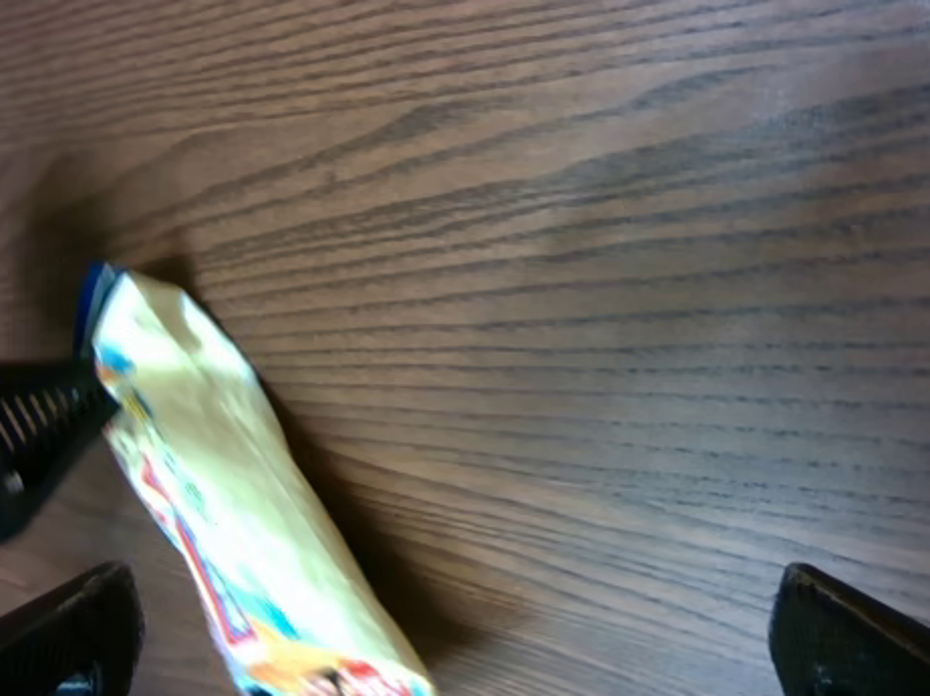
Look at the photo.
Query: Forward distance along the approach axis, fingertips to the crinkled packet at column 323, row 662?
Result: 10.4 cm
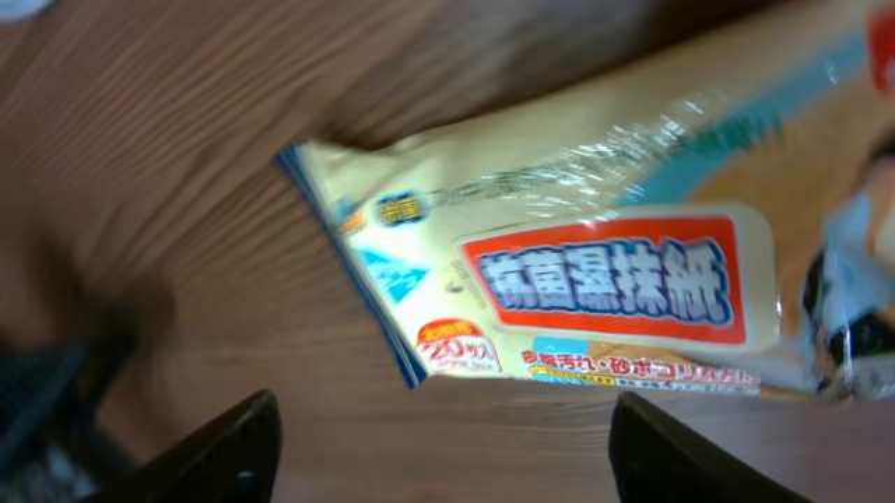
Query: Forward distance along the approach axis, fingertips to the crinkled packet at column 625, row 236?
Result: 5.3 cm
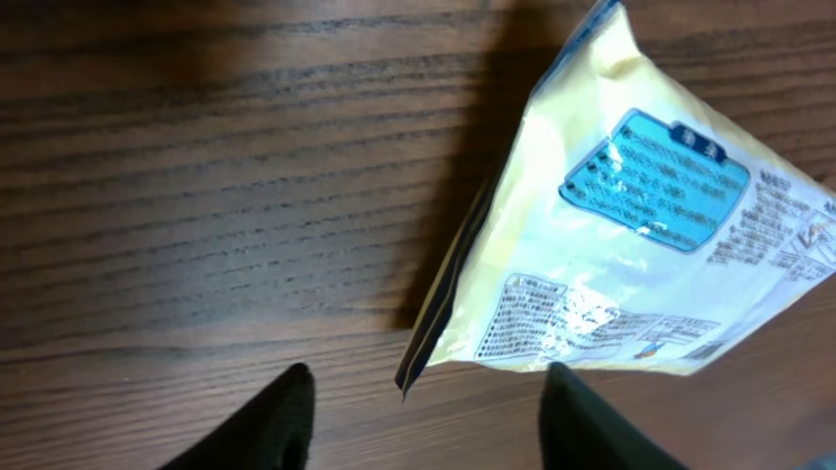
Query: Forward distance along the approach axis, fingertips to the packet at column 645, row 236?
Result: 5.3 cm
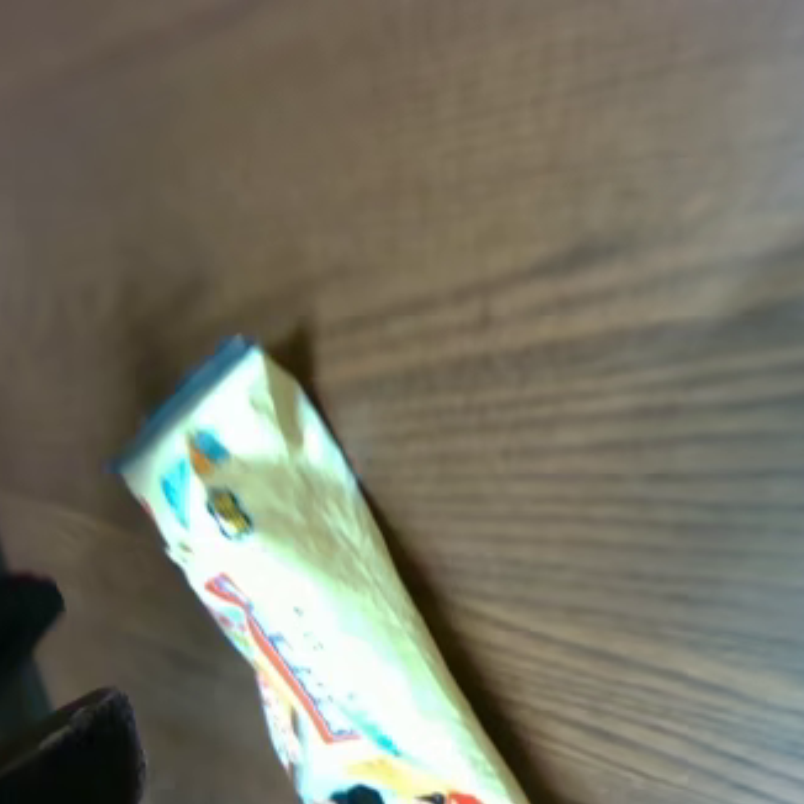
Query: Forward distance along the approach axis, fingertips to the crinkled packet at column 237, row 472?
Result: 17.8 cm
